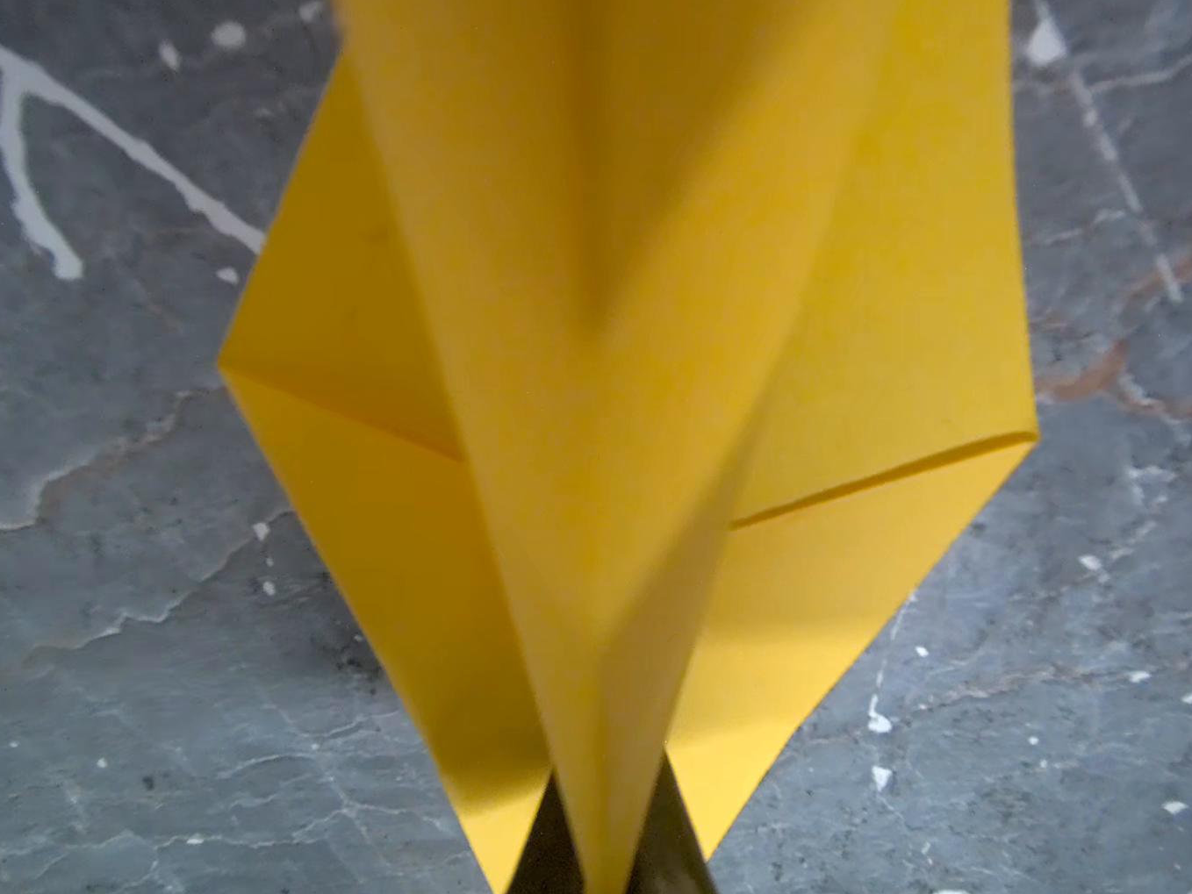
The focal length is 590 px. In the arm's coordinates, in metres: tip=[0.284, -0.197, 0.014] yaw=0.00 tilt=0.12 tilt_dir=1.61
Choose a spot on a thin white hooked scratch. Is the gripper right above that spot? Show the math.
Thin white hooked scratch: pixel (23, 78)
Going straight down, the gripper lands at: (603, 718)
Gap right in the image ≈ -0.065 m
Gap up in the image ≈ 0.090 m
Image right, in the arm's axes = (cos(yaw), sin(yaw)) = (cos(0.00), sin(0.00)) = (1.000, 0.000)
Image up, in the arm's axes = (-sin(yaw), cos(yaw)) = (0.000, 1.000)
Move = gap right * image right + gap up * image up = -0.065 * (1.000, 0.000) + 0.090 * (0.000, 1.000) = (-0.065, 0.090) m
New position = tip + move = (0.284, -0.197) + (-0.065, 0.090) = (0.219, -0.107) m
Distance to move = sqrt((-0.065)^2 + 0.090^2) = 0.111 m
Lined up (within 0.02 m)? 0.111 >= 0.02, so no
